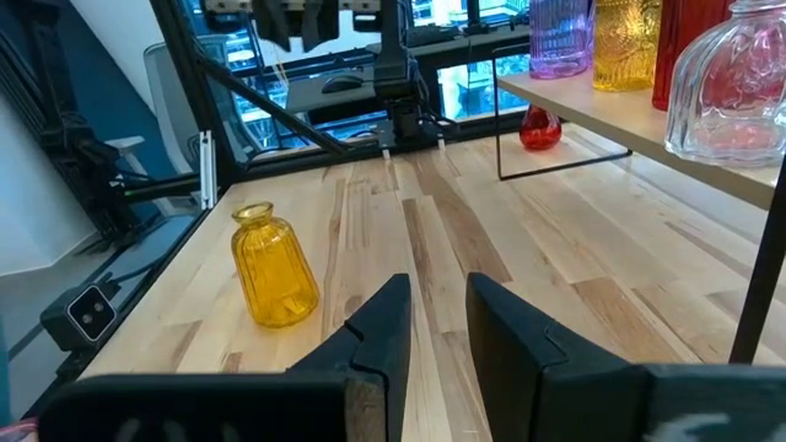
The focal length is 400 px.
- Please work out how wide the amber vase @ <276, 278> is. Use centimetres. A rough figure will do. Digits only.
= 6
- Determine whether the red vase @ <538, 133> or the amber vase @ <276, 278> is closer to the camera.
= amber vase
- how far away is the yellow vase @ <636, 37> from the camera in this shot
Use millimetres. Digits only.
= 334
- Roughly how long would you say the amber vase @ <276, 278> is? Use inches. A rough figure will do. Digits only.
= 4
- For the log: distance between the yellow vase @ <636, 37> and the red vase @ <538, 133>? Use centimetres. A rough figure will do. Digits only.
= 33
